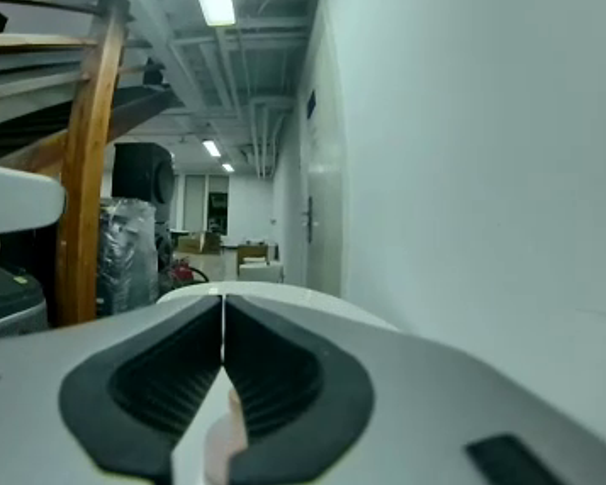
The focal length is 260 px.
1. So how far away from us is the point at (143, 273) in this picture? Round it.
Around 1.5m.
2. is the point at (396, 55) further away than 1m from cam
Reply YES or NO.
NO.
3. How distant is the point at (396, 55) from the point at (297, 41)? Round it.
Around 1.3m.
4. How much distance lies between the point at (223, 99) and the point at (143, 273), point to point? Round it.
Around 1.8m.
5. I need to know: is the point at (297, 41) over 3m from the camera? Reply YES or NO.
NO.
